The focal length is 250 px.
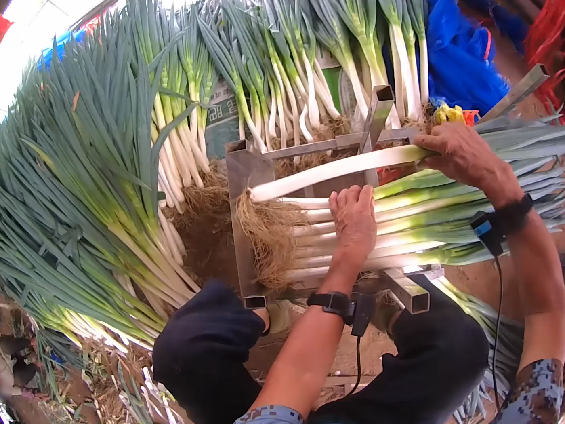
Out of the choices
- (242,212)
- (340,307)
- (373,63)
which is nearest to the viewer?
(340,307)

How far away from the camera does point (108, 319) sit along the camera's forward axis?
1.964ft

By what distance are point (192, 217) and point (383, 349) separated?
2.386 ft

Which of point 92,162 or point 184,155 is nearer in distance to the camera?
point 92,162

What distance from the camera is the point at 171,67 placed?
27.67 inches

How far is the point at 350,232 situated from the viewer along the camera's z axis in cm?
43.5

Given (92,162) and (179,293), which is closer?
(92,162)

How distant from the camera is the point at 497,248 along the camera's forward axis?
0.828 ft

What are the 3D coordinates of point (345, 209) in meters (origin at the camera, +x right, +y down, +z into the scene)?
(0.119, -0.005, 0.464)

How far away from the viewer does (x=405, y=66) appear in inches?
23.38

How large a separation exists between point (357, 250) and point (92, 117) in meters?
0.766

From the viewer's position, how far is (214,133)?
81.9cm

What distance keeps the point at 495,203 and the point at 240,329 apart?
0.451 meters

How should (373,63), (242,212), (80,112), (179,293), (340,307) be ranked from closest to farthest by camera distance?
1. (340,307)
2. (242,212)
3. (80,112)
4. (373,63)
5. (179,293)

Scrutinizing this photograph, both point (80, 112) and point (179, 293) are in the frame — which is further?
point (179, 293)

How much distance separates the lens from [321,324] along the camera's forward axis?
1.110 feet

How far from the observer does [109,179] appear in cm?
57.6

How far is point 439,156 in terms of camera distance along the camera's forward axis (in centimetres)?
31.6

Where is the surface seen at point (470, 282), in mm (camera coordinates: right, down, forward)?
(604, 229, 602)

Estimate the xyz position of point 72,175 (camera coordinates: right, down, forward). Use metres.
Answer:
(-0.586, -0.098, 0.506)

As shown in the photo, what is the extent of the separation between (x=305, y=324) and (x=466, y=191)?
423 millimetres

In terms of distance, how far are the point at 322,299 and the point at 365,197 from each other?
8.25 inches

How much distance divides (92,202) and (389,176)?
33.24 inches
